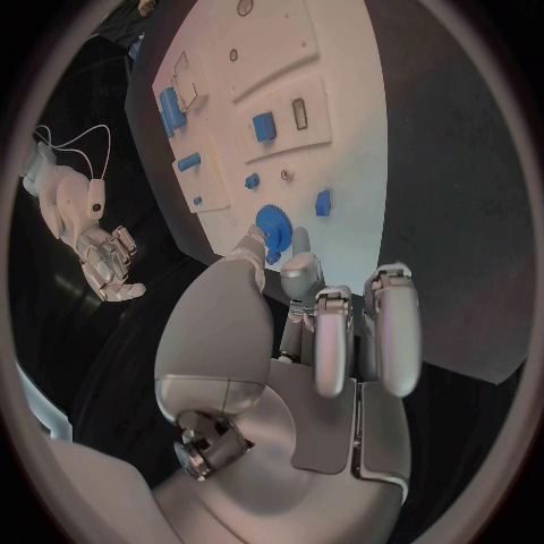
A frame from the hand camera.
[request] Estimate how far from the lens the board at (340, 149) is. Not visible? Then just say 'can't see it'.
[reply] Roughly 120 millimeters.
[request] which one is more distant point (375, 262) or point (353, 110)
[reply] Point (375, 262).
